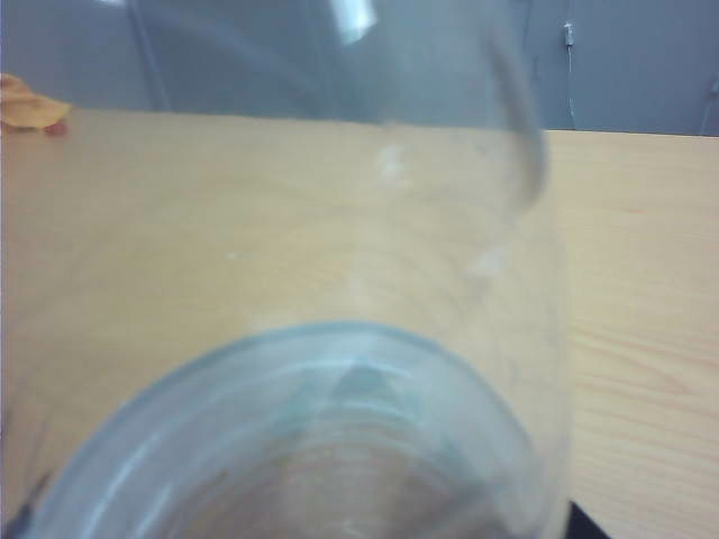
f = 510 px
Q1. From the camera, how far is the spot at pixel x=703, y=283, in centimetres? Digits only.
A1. 30.0

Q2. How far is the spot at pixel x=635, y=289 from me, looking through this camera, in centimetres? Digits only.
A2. 30.2

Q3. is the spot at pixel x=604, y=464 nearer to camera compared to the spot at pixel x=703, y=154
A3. yes

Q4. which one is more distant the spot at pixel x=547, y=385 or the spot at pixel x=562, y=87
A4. spot at pixel x=562, y=87

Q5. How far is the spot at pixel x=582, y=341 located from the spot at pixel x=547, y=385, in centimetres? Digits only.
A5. 3.8

